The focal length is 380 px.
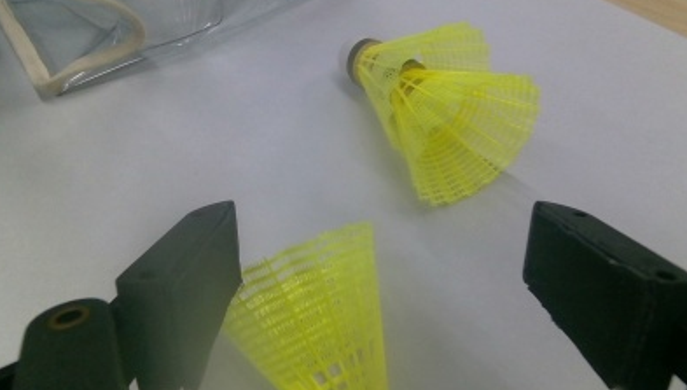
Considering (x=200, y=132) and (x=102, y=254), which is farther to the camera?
(x=200, y=132)

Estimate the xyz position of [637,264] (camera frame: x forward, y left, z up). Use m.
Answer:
(0.066, -0.052, -0.012)

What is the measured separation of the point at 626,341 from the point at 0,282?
0.731 feet

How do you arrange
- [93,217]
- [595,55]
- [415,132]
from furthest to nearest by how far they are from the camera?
[595,55] > [93,217] > [415,132]

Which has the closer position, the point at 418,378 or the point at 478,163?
the point at 418,378

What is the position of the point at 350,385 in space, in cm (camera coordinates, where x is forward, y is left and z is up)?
(11.2, -0.2, -5.7)

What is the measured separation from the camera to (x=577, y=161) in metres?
0.20

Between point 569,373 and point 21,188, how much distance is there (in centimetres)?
26.3

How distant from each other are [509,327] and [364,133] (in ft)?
0.39

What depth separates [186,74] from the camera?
23.8 centimetres

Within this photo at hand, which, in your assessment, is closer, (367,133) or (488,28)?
(367,133)

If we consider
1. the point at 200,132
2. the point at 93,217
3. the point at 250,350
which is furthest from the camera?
the point at 200,132

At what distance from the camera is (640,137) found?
0.20 metres

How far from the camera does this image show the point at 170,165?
19.9 centimetres

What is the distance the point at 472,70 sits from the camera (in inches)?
6.21

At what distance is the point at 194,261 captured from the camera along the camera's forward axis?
72 mm

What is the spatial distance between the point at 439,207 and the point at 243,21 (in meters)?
0.19

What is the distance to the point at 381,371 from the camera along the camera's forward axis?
0.13 m

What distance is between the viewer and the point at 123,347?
6.3 centimetres

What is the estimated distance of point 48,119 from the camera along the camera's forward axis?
21.9 cm

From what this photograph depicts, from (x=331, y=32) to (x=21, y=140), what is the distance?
19.4 cm

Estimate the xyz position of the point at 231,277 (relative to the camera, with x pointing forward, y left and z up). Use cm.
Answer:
(9.2, 2.7, -2.0)

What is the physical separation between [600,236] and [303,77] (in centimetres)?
19.4
